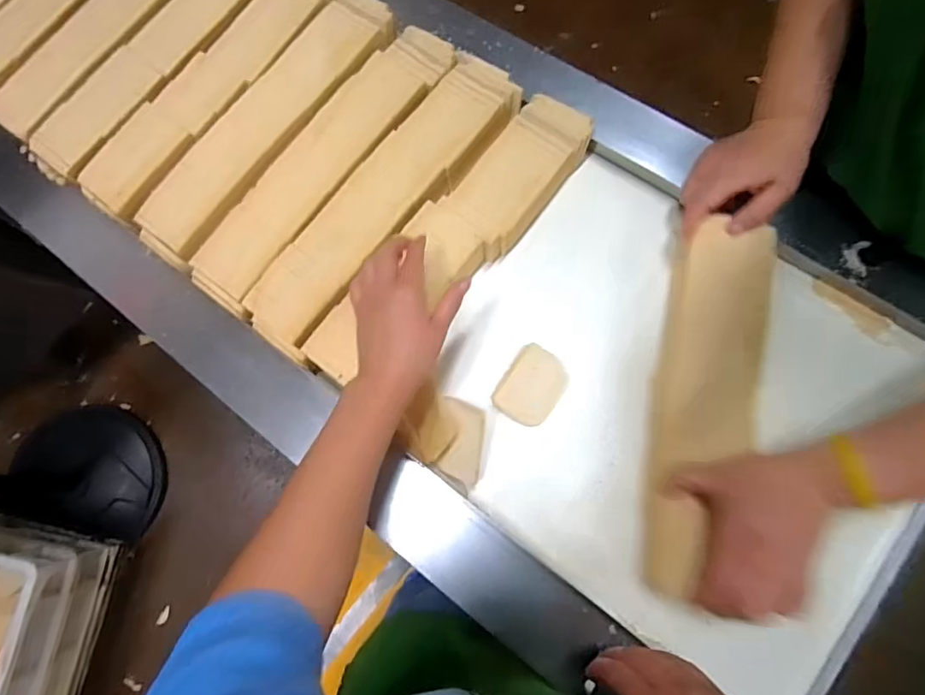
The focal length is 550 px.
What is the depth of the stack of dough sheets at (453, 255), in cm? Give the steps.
Opposite edges: (319, 371), (581, 114)
Real size ≈ 38.1 cm
Size in pixels = √((581 - 319)² + (371 - 114)²) = 367 px
Distance = focal length · real size / size in pixels = 550 · 38.1 / 367 = 57.1 cm
